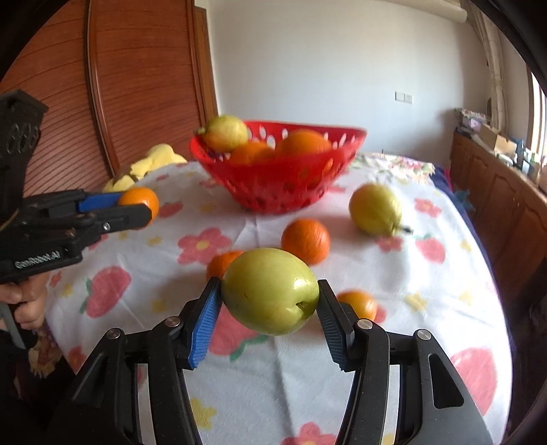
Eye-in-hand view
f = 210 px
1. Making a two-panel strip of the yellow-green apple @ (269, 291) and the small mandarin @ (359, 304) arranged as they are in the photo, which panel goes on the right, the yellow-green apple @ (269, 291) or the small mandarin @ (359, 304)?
the small mandarin
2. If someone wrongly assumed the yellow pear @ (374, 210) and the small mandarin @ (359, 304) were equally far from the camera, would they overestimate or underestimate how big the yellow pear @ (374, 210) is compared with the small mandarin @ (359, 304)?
underestimate
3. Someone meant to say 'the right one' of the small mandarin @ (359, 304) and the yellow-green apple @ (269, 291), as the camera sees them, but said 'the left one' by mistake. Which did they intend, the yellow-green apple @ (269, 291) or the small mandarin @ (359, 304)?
the small mandarin
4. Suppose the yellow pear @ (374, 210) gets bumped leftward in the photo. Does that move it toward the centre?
yes
